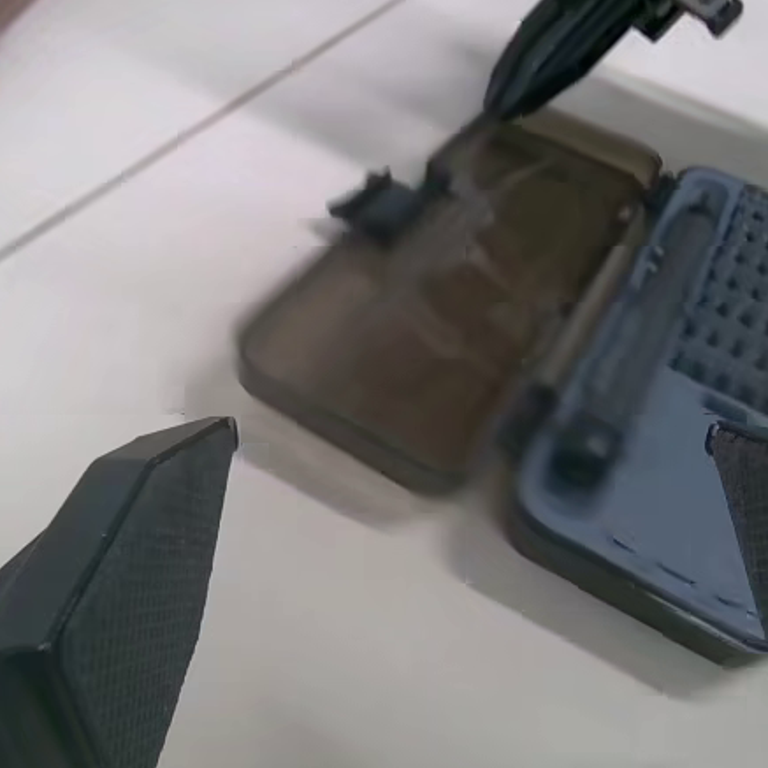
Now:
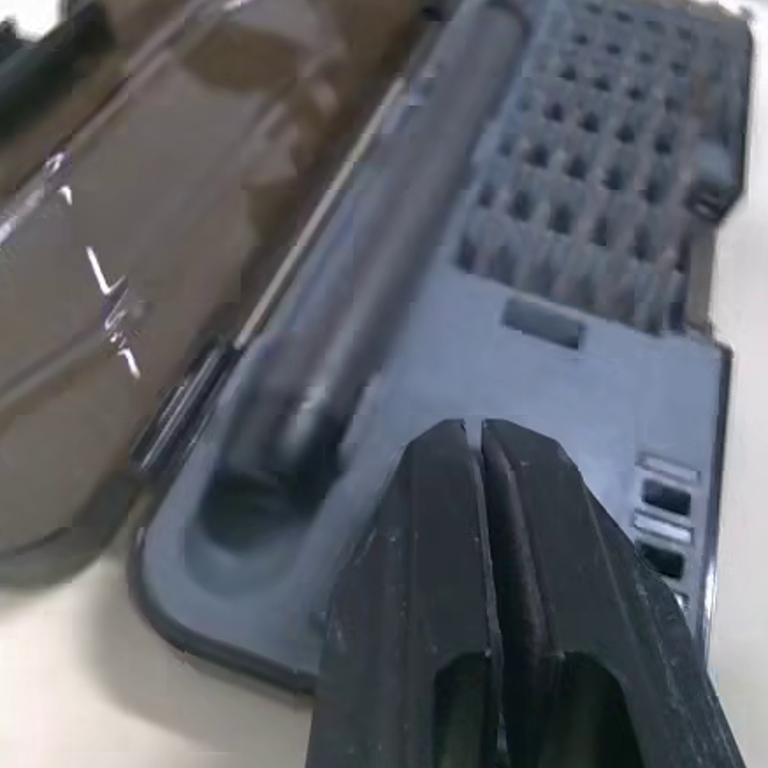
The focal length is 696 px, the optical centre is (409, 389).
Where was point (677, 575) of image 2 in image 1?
out of view
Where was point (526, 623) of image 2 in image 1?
on the gripper
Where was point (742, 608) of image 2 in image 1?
out of view
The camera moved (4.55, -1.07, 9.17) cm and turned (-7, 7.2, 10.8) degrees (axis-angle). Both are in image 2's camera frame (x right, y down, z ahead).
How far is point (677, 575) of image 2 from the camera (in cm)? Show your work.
Same point in image 1: out of view, so can't triangulate
Estimated depth: about 9.9 cm
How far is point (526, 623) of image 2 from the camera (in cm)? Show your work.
Same point in image 1: it moves with the camera, so can't triangulate
Estimated depth: about 6.0 cm
